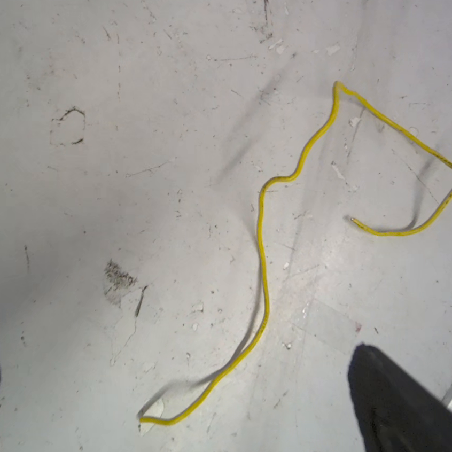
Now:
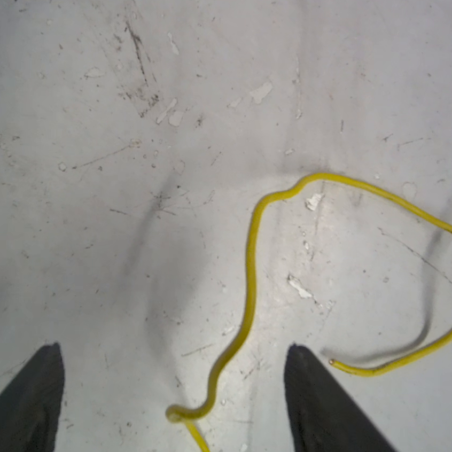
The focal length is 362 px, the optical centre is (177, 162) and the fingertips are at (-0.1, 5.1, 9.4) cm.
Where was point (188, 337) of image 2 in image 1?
[263, 180]
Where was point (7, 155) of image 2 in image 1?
[178, 41]
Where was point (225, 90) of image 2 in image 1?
[311, 42]
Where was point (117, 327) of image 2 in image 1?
[221, 161]
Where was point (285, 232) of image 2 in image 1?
[334, 135]
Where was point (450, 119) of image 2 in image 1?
[442, 97]
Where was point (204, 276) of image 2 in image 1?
[280, 146]
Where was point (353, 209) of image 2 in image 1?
[377, 133]
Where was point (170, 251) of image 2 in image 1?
[262, 125]
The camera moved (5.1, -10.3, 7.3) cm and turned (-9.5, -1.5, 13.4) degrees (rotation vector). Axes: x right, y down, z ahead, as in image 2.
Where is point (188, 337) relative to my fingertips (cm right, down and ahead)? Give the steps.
In image 1: (263, 180)
Lens distortion: small
Corrected for the turn = (263, 180) rotated by (9.5, 1.5, -13.4) degrees = (269, 98)
Shift in y = 98 - 337 = -239 px
Pixels from centre = 98 - 162 = -64 px
Depth = (focal length * move down - pixels from centre * move ahead) / shift = (362 * (-10.3) - (-64) * 7.3) / (-239) = (-3728.6 - (-467.2)) / (-239) = -3261.4 / (-239) = 13.6 cm
Right of the camera: about 0.4 cm
Down from the camera: about 6.1 cm
From the fingertips = (right, down, depth) - fingertips = (0.4, 6.1, 13.6) - (-0.1, 5.1, 9.4) = (0.5, 1.0, 4.2) cm
Between the fingers? no
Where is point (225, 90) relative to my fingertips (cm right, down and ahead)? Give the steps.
In image 1: (311, 42)
Lens distortion: small
Corrected for the turn = (311, 42) rotated by (9.5, 1.5, -13.4) degrees = (291, -63)
Shift in y = -63 - 90 = -153 px
Pixels from centre = -63 - 162 = -225 px
Depth = (focal length * move down - pixels from centre * move ahead) / shift = (362 * (-10.3) - (-225) * 7.3) / (-153) = (-3728.6 - (-1642.5)) / (-153) = -2086.1 / (-153) = 13.6 cm
Right of the camera = (x - centre x) * depth / focal length = (225 - 177) * 13.6 / 362 = 1.8 cm
Down from the camera = (y - centre y) * depth / focal length = (90 - 162) * 13.6 / 362 = -2.7 cm
From the fingertips = (right, down, depth) - fingertips = (1.8, -2.7, 13.6) - (-0.1, 5.1, 9.4) = (1.9, -7.8, 4.2) cm
Between the fingers? no
